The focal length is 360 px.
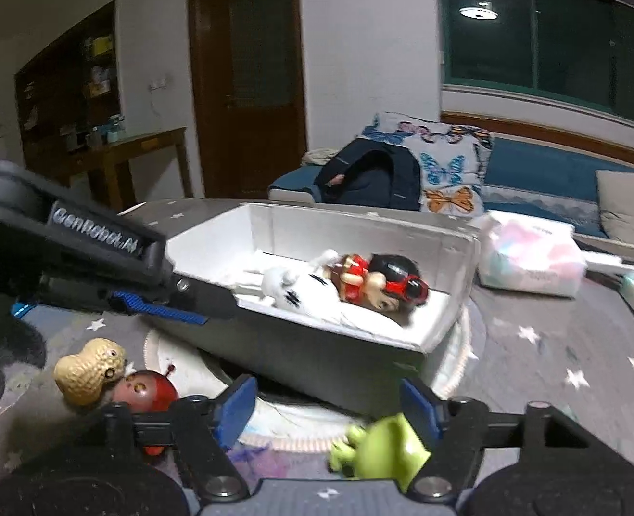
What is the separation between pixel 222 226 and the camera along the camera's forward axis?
429 mm

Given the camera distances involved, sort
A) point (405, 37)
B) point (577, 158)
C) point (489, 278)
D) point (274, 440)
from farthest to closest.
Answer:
point (405, 37) > point (577, 158) > point (489, 278) > point (274, 440)

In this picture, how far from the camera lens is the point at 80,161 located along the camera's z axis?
197.1 cm

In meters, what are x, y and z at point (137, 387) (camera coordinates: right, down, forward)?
(-0.117, 0.080, 0.200)

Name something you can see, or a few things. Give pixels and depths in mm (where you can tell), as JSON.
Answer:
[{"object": "peanut toy", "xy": [87, 371], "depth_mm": 235}, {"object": "green frog toy", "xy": [386, 453], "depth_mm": 155}, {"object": "box", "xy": [453, 270]}, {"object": "red ladybug toy", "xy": [147, 390], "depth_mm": 200}, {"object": "dark backpack", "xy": [371, 178], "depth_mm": 1393}, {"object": "round white mat", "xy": [280, 424], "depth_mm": 232}]

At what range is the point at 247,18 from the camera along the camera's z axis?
219.7cm

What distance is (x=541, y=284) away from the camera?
1.114 ft

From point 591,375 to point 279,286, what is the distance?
0.296 meters

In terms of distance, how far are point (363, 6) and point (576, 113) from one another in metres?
1.564

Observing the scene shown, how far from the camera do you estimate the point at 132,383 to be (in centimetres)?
20.1

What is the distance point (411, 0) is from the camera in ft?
5.253

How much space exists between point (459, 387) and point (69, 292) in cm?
27.4

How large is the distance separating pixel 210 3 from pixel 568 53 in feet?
8.675

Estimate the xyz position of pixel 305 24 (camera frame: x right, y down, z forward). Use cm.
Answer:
(-8.3, -144.3, 186.6)

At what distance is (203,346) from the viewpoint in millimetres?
296

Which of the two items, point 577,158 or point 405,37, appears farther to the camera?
point 405,37

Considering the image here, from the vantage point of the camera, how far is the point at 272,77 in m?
2.331

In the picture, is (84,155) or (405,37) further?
(84,155)
